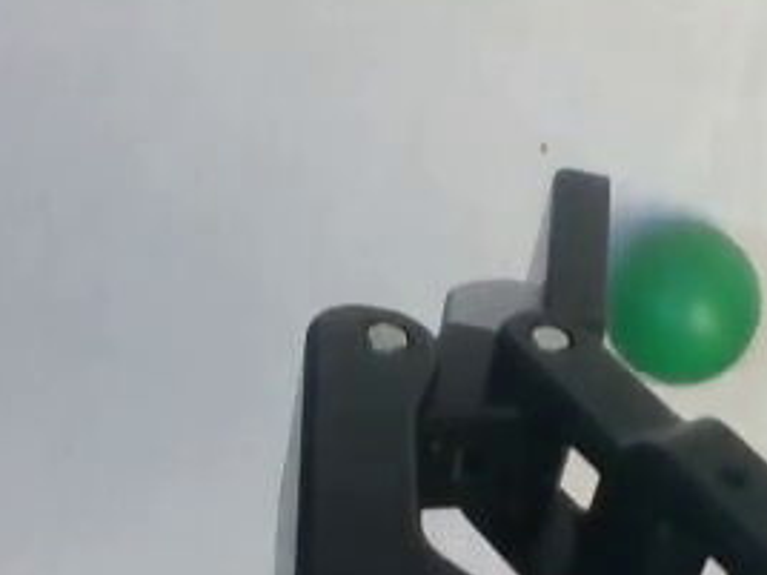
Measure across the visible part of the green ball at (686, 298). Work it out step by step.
Real size ≈ 4.6 cm
Edges: (686, 215), (686, 384)
Size in pixels = 384 − 215 = 169 px
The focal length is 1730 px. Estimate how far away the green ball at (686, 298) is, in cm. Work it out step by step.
Depth = focal length × real size ÷ size in pixels = 1730 × 4.6 ÷ 169 = 47.1 cm
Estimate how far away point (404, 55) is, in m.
0.45
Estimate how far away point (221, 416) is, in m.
0.53
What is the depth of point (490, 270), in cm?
49.2
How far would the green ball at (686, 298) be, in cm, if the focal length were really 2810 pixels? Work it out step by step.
Depth = focal length × real size ÷ size in pixels = 2810 × 4.6 ÷ 169 = 76.5 cm
